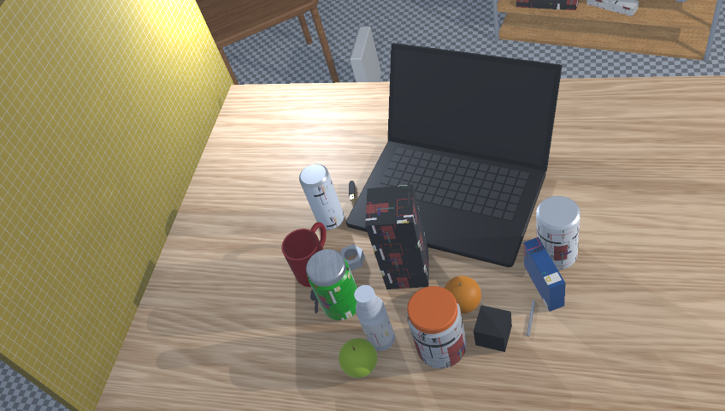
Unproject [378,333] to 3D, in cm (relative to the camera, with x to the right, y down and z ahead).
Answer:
(2.5, 19.9, 109.2)

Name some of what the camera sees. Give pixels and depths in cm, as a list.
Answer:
- laptop [467, 146]: 132.7 cm
- mug [302, 248]: 125.2 cm
- can [559, 229]: 107.0 cm

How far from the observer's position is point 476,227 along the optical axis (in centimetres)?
123.2

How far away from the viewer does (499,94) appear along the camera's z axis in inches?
49.58

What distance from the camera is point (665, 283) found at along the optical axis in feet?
3.639

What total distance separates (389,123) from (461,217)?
0.841ft

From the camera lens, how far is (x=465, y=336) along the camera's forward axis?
112.3 cm

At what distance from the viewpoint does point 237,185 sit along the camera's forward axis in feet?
4.681

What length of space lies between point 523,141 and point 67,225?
789mm

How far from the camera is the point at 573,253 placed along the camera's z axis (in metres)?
1.132

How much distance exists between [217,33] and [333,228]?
1496 mm

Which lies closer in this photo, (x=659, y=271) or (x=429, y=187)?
(x=659, y=271)

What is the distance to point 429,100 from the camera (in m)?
1.326

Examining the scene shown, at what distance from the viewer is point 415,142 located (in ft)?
4.510

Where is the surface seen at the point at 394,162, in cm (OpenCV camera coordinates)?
(6.2, -8.4, 136.3)

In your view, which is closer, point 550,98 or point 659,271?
point 659,271

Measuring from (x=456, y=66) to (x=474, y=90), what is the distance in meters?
0.055

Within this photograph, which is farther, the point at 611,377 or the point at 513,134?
the point at 513,134
